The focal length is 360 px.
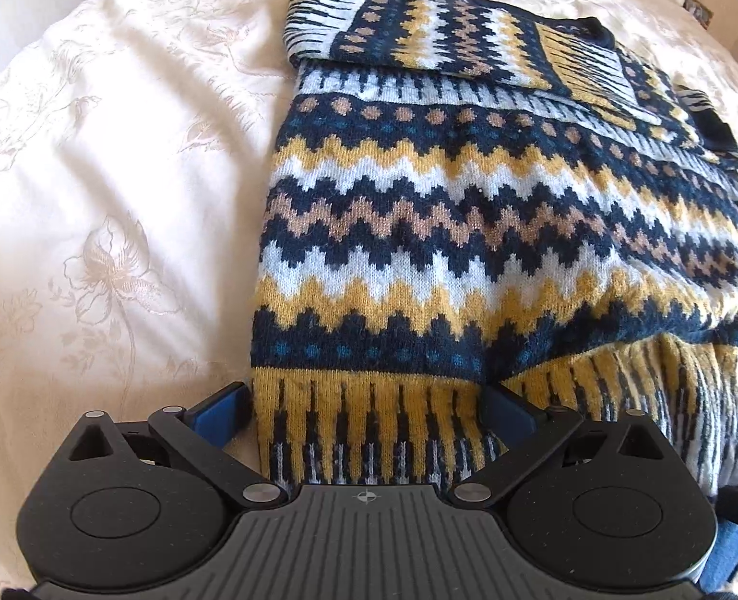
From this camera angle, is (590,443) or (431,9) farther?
(431,9)

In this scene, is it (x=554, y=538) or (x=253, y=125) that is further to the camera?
(x=253, y=125)

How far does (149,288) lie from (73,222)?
0.07 meters

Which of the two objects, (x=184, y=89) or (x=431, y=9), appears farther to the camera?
(x=431, y=9)

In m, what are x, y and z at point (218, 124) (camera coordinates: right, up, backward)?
(-0.079, 0.093, -0.161)

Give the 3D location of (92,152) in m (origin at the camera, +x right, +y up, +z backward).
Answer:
(-0.164, 0.088, -0.152)

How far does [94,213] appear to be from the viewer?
14.4 cm

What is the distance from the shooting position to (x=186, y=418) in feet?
0.30

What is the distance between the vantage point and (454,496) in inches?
2.38

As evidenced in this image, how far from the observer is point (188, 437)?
7.8 centimetres

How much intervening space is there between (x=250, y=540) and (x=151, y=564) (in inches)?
0.71

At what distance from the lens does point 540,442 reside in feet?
0.25

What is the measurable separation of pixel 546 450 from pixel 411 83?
20.0cm

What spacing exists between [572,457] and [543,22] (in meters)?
0.36

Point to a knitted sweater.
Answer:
(466, 235)

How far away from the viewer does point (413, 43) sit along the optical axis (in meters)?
0.20

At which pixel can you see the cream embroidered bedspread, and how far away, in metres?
(106, 225), 0.143 metres

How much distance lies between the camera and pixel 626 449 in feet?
0.24

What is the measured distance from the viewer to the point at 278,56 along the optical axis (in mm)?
193
